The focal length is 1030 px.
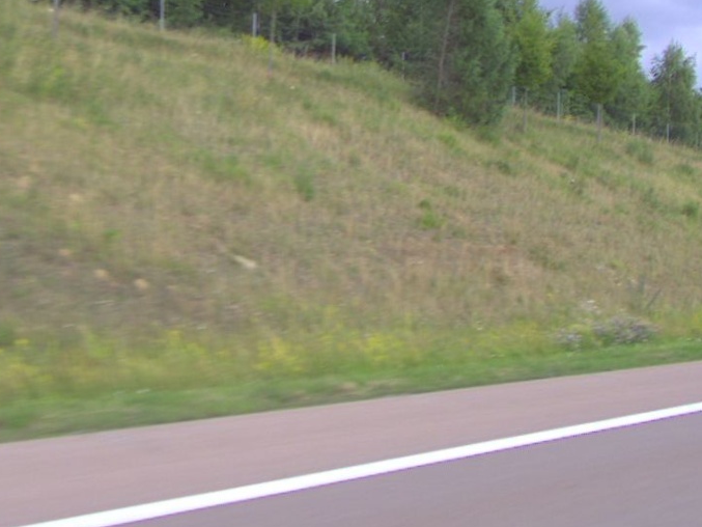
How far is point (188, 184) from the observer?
23256 millimetres

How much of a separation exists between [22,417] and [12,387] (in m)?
2.28

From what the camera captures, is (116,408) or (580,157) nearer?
(116,408)

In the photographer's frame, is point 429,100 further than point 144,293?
Yes

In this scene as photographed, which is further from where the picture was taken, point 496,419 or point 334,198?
point 334,198

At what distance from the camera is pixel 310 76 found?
4133cm

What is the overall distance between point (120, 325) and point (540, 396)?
21.1 feet

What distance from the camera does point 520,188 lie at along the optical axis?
126ft

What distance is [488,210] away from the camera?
33.4 meters

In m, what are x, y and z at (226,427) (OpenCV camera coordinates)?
(-1.22, 1.54, 9.99)

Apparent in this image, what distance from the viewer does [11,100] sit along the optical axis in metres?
23.1

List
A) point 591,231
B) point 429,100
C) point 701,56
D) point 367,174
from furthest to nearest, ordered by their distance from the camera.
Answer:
point 701,56, point 429,100, point 591,231, point 367,174

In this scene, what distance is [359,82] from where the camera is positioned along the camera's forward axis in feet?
145

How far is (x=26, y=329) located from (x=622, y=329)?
1412 centimetres

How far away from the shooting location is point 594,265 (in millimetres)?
32217

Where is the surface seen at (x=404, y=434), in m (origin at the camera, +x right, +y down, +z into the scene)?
(0.47, 1.53, 9.87)

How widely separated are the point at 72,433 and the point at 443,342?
9.98m

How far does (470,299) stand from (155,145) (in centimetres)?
832

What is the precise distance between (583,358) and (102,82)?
50.7ft

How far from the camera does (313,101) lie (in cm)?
3620

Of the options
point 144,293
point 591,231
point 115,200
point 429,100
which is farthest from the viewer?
point 429,100

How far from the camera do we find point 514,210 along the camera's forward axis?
34.7m

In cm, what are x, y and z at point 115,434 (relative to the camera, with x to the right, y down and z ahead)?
(-215, 151, 926)
